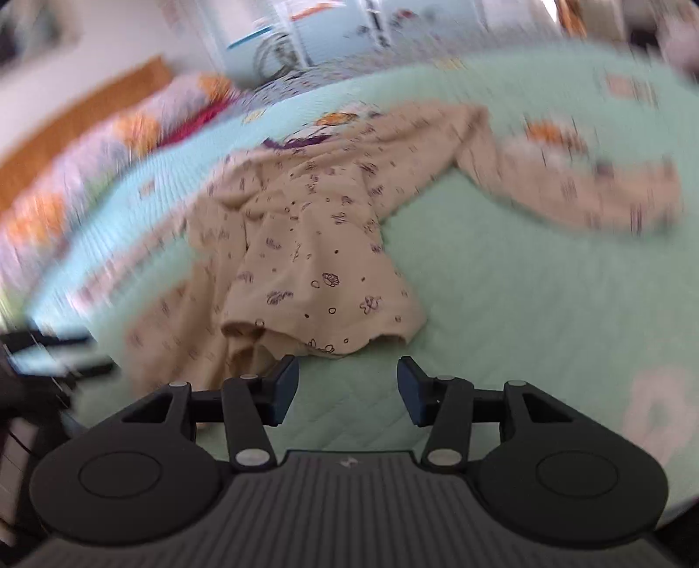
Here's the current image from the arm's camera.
the spot at (345, 389) depth - 17.8 centimeters
the spot at (156, 109) minus the spot at (327, 352) depth - 83.4 centimeters
depth to the spot at (417, 323) - 18.4 centimeters
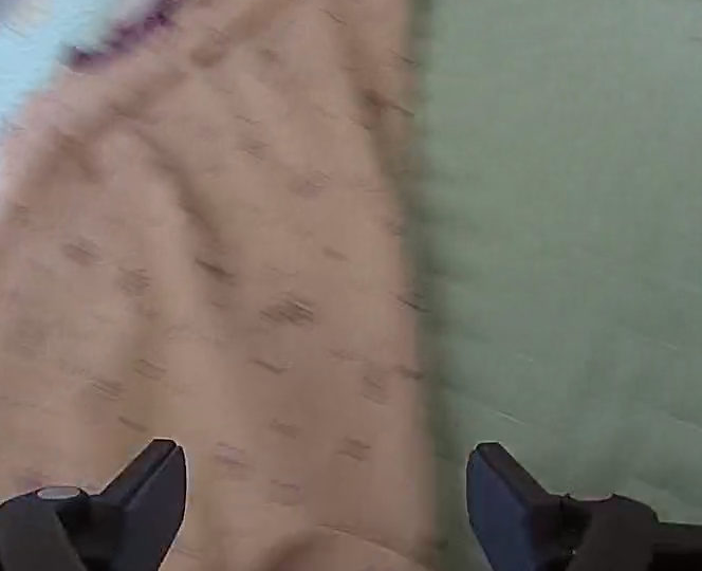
the spot at (344, 121) depth - 29.9 centimeters
depth to the spot at (192, 244) - 32.5 centimeters
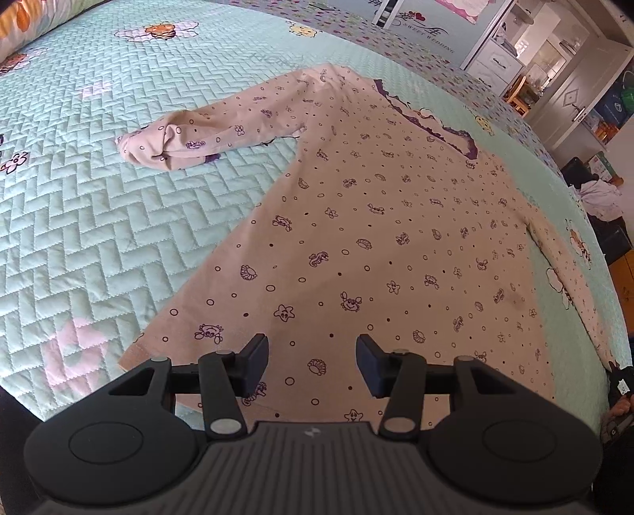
the spot at (132, 161) depth - 21.7 centimeters
depth to the spot at (125, 149) - 21.3 centimeters
